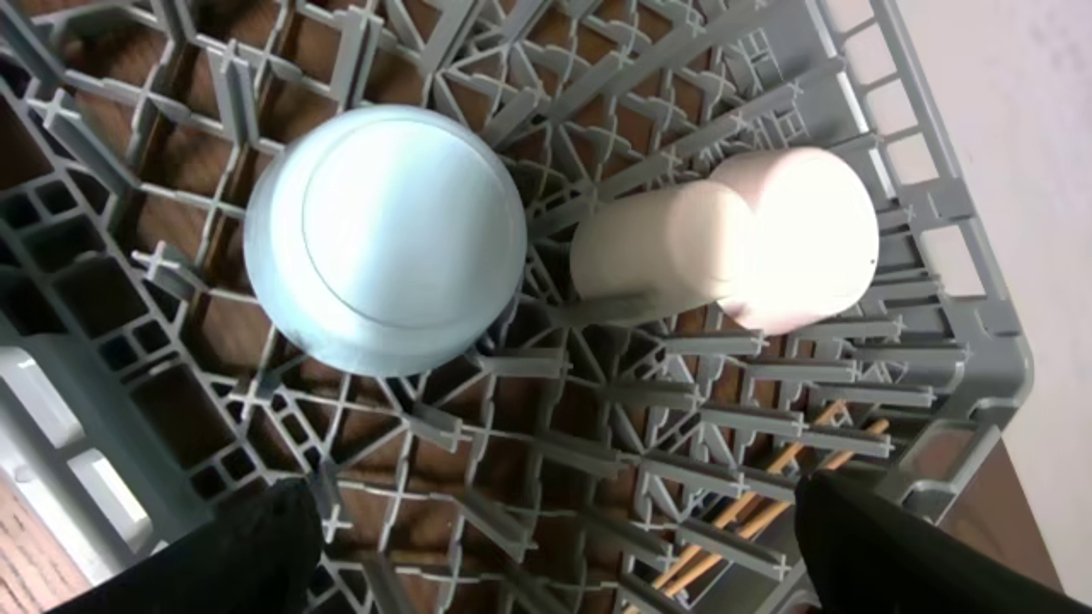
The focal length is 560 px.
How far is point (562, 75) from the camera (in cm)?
33.7
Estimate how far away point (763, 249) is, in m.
0.297
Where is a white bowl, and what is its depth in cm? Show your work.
Pixel: (384, 237)
Opposite edges: (292, 147), (480, 335)
Span in the image = sqrt((480 - 292)^2 + (335 - 147)^2) = 266 px
Physical span ≈ 9.9 cm
Depth = focal length * physical span / span in the image = 560 * 9.9 / 266 = 20.8 cm
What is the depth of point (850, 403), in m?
0.424
